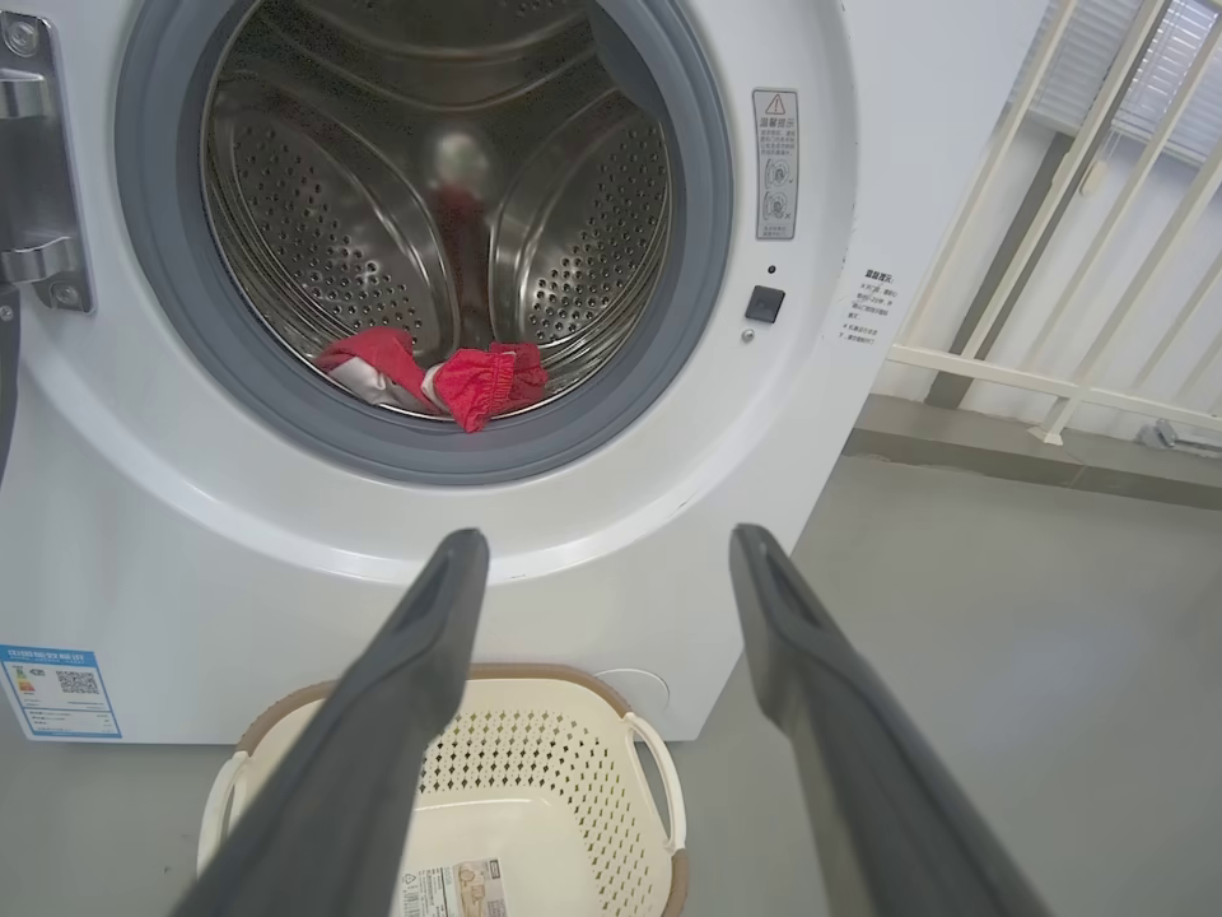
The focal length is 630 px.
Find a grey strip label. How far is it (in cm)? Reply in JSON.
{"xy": [774, 163], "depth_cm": 34.7}
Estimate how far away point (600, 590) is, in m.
0.482
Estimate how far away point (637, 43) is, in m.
0.300
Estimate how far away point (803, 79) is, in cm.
32.4
